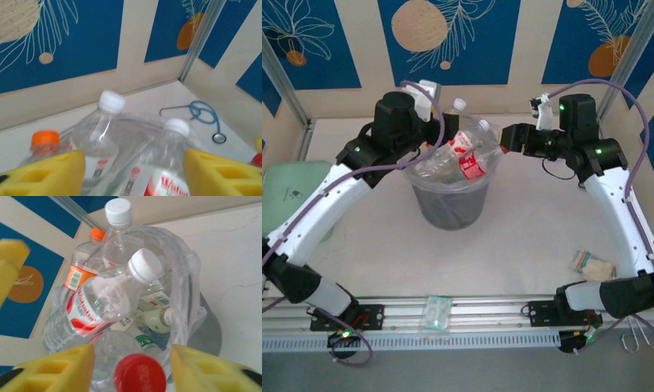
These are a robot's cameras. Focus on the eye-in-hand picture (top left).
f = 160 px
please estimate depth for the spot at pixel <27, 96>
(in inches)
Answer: I'd estimate 19 inches.
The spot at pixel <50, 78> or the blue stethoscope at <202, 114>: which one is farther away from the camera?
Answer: The blue stethoscope at <202, 114> is farther.
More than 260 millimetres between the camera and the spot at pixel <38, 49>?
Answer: Yep
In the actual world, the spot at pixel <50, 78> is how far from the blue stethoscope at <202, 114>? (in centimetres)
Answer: About 60 centimetres.
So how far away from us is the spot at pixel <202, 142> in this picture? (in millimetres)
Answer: About 582 millimetres.
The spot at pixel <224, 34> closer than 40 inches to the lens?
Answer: Yep
